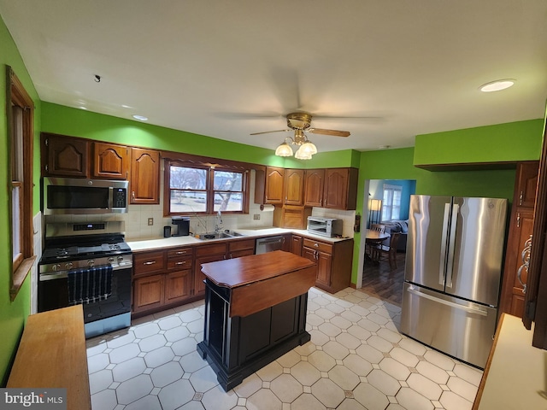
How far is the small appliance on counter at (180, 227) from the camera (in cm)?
362.5
